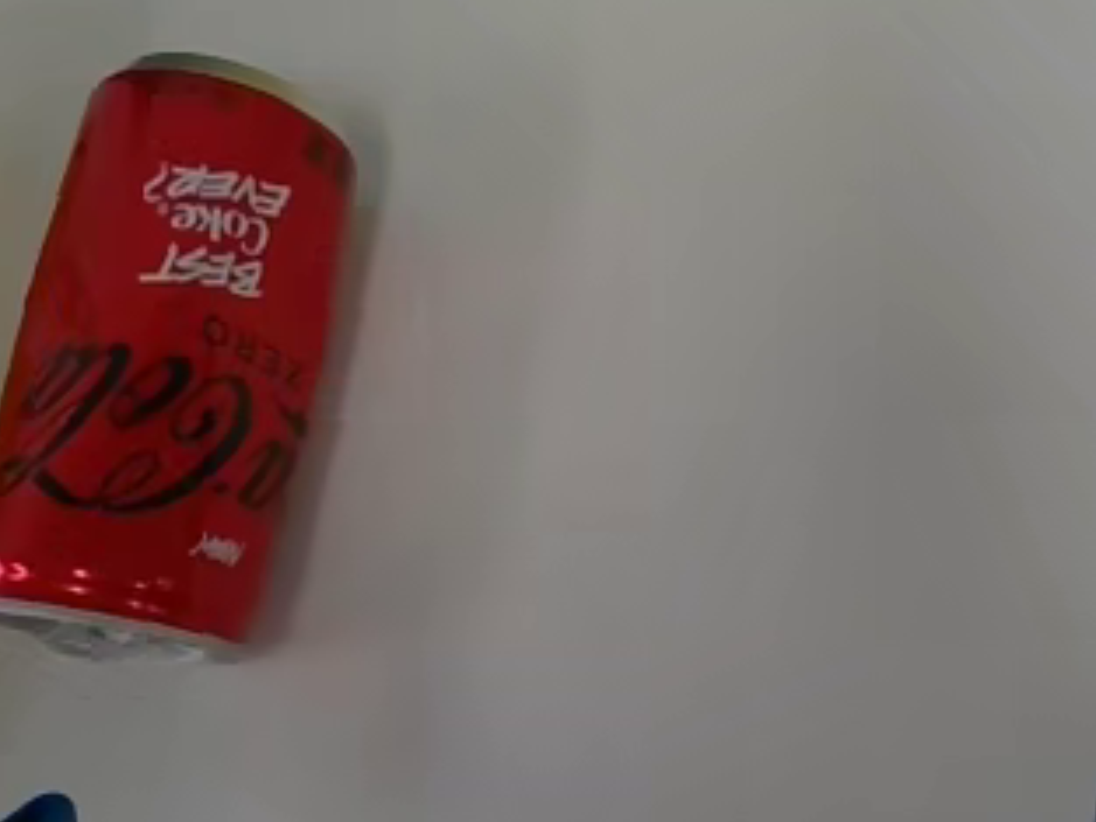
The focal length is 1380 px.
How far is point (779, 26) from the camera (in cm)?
27.8
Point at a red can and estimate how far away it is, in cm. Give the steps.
Pixel: (155, 407)
Opposite edges: (23, 324), (311, 397)
Size in the image = √((311 − 23)² + (397 − 324)²) = 297 px
Physical size ≈ 5.2 cm
Distance = focal length × physical size / size in the image = 1380 × 5.2 / 297 = 24.2 cm
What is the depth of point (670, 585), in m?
0.248
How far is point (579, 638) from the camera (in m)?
0.250
